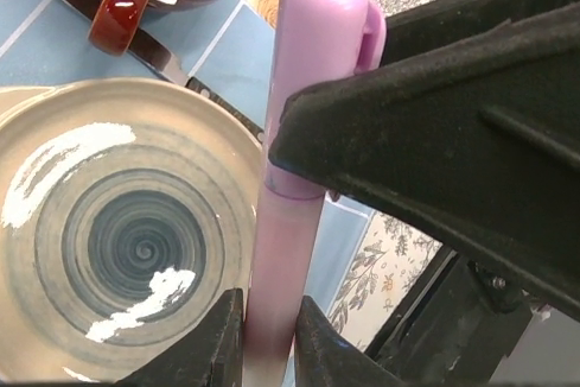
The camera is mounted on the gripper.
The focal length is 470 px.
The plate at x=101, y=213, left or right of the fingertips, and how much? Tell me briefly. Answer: 9.1 cm left, roughly.
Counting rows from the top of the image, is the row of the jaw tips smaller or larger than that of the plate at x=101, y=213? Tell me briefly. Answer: The row number is larger for the jaw tips.
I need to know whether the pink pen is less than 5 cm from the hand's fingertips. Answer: nope
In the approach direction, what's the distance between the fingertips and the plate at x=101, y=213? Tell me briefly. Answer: Something like 9.1 cm.
